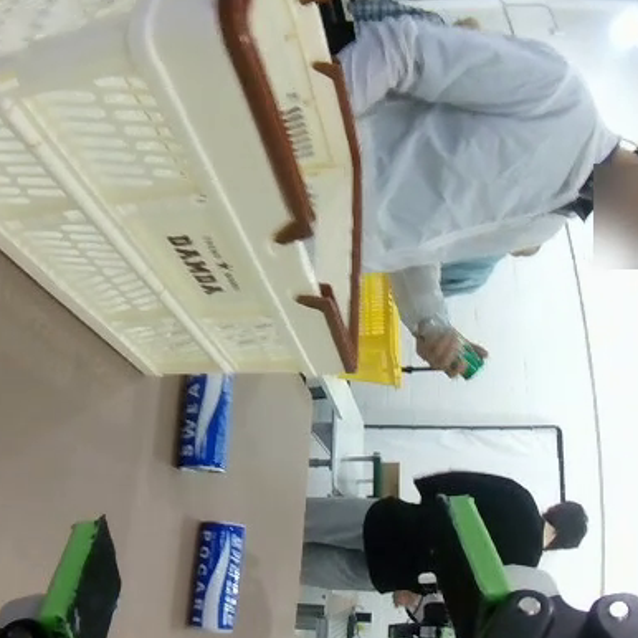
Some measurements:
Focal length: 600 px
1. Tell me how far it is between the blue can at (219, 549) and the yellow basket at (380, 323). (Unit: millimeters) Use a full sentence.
The vector from the blue can at (219, 549) to the yellow basket at (380, 323) has a length of 946 millimeters.
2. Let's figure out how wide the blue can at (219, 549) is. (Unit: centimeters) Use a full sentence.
A grasp on the blue can at (219, 549) requires a jaw opening of about 5.2 centimeters.
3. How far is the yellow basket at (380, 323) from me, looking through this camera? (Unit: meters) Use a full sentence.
From where the picture was taken, the yellow basket at (380, 323) is about 1.490 meters away.
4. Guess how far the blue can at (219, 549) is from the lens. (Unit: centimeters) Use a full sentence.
Looking through the camera, the blue can at (219, 549) is about 68.6 centimeters away.
